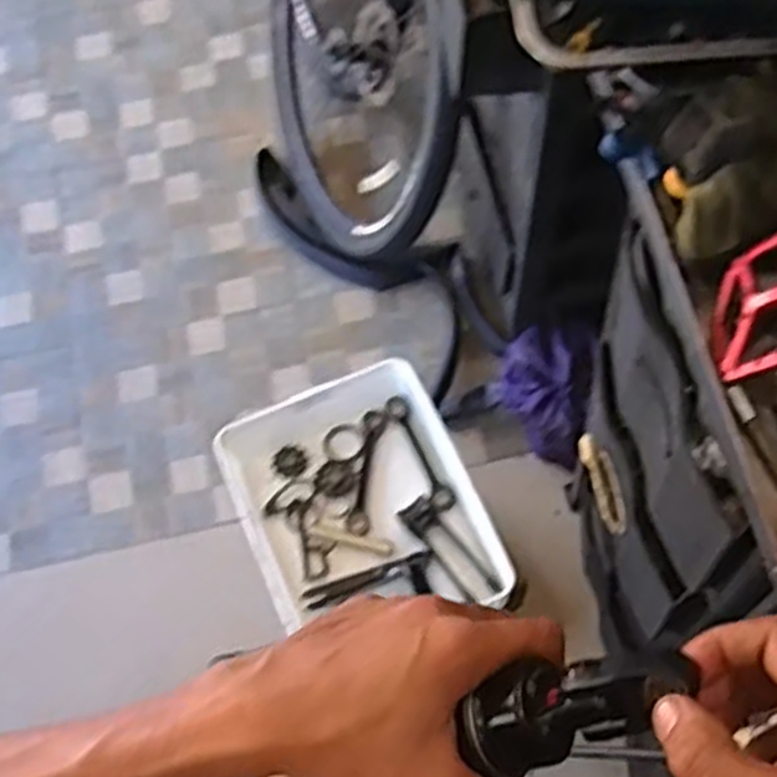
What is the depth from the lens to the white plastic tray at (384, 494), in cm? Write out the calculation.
Edges: (391, 357), (493, 608)
True size across the line of sight: about 32.2 cm
Size in the image = sqrt((493 - 391)^2 + (608 - 357)^2) = 271 px
Focal length: about 920 px
Depth = focal length * true size / size in the image = 920 * 32.2 / 271 = 109.3 cm
